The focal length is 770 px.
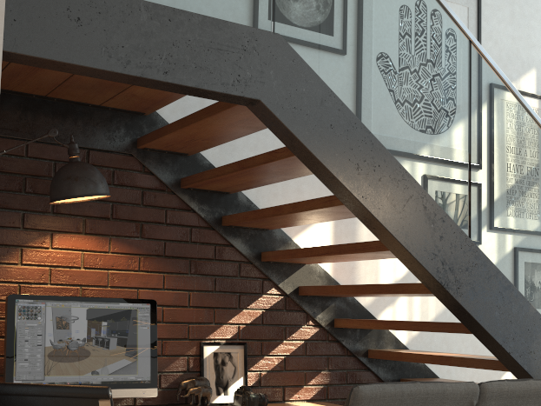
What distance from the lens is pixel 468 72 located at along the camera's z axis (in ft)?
11.6

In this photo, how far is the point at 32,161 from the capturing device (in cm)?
356

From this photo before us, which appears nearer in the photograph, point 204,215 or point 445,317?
point 204,215

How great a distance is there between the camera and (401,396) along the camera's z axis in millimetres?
2857

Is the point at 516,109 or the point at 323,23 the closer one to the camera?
the point at 323,23

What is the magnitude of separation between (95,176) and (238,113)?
2.24 feet

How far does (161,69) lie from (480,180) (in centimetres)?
161

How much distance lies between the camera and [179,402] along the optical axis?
3832mm

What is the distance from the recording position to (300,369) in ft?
14.0

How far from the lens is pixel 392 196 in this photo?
10.3 ft

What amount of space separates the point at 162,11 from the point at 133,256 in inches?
58.5

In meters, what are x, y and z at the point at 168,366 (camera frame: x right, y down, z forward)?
(-0.51, 0.82, 3.82)

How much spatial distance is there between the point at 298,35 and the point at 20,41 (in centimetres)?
110

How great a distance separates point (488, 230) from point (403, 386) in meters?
0.96

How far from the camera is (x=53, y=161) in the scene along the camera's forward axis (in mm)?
3626

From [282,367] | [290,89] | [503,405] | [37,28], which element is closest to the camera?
[37,28]

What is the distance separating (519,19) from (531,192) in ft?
7.60

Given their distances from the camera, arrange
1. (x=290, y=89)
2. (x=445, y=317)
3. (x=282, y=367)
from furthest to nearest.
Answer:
(x=445, y=317)
(x=282, y=367)
(x=290, y=89)

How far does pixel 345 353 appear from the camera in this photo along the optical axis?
444cm

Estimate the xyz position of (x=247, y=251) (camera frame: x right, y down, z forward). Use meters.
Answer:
(-0.13, 0.26, 4.13)

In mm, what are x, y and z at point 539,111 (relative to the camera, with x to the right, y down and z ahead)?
(1884, -635, 5570)

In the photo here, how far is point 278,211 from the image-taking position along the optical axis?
3625 millimetres
